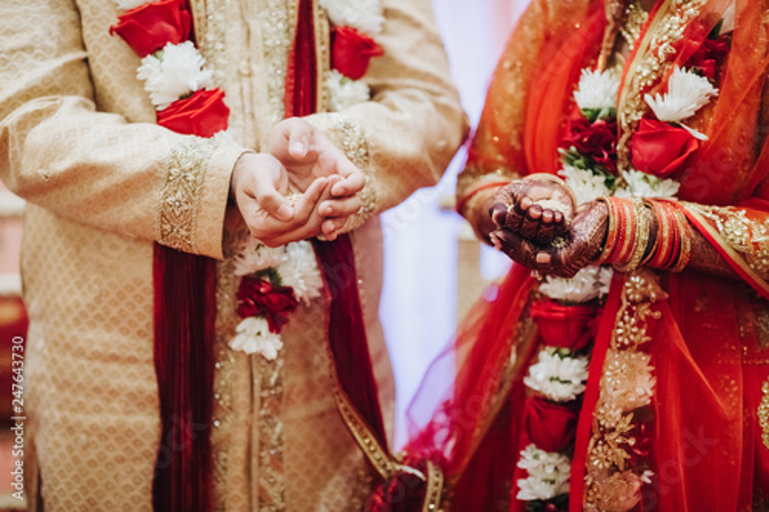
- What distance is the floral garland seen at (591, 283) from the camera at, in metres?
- 1.181 metres.
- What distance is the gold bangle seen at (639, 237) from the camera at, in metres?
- 1.085 metres.
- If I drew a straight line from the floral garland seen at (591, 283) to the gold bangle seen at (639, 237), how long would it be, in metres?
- Around 0.111 metres, point to point.
